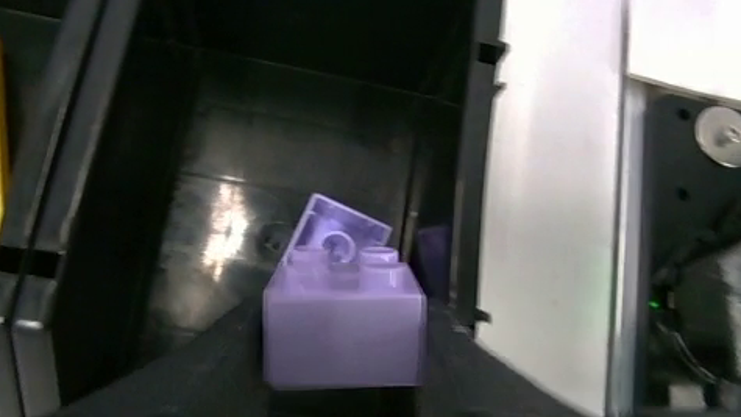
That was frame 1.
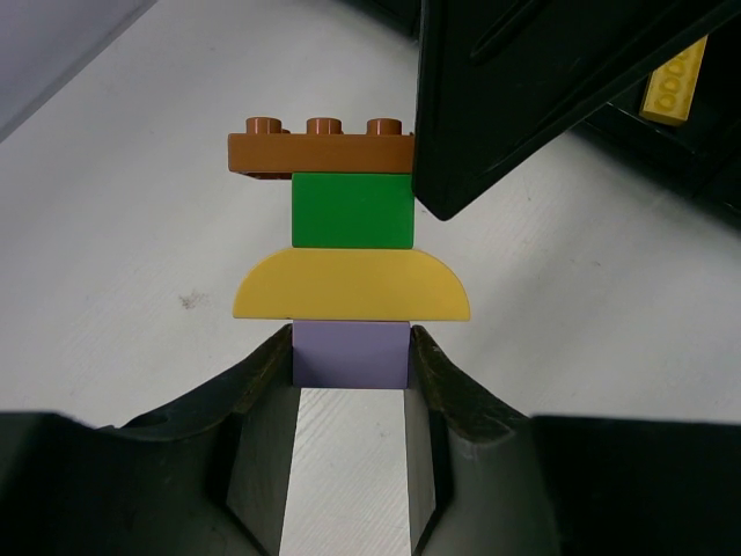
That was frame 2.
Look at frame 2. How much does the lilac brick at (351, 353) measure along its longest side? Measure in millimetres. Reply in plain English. It's about 31 mm long.
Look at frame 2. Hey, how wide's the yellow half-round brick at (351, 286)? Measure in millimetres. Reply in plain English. I'd say 18 mm.
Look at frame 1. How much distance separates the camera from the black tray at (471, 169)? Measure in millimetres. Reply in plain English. Depth: 179 mm.
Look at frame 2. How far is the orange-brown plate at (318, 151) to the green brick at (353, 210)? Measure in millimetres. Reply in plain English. About 17 mm.
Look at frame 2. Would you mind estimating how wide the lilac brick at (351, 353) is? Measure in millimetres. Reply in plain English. About 19 mm across.
